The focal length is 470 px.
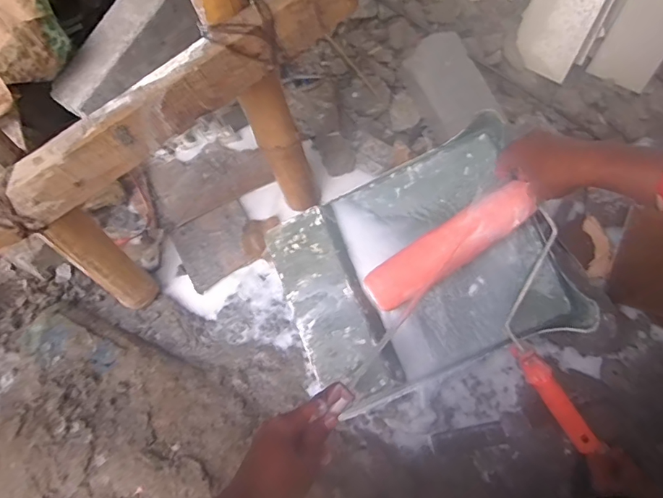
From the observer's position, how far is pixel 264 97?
57.7cm

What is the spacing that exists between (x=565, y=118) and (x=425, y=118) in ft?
0.81

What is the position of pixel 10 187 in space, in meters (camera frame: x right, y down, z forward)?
(-0.307, -0.061, 0.468)

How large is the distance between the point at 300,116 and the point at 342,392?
501 millimetres

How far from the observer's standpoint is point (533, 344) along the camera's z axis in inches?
26.92

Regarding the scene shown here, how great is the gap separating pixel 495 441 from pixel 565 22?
25.59 inches

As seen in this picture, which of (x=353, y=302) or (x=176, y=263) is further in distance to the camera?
(x=176, y=263)

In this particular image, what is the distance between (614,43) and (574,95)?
0.10 m

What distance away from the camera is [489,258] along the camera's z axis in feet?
2.02

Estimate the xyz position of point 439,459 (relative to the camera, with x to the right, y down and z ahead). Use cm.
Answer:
(14.8, 28.5, 63.5)

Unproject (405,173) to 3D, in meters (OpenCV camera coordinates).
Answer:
(0.106, -0.107, 0.645)

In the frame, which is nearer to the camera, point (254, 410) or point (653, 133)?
point (254, 410)

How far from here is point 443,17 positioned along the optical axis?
0.78 meters

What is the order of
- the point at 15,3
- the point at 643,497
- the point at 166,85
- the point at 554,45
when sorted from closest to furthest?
1. the point at 166,85
2. the point at 643,497
3. the point at 15,3
4. the point at 554,45

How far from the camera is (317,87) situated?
795 millimetres

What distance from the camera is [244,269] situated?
760 millimetres

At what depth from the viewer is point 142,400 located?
25.98 inches

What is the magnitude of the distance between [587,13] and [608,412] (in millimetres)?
604

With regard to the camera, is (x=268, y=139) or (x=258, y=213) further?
(x=258, y=213)

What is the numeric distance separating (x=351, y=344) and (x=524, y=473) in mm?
294

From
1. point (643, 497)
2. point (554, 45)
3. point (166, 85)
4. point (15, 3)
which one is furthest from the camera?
point (554, 45)

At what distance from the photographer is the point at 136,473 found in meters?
0.61

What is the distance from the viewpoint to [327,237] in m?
0.63
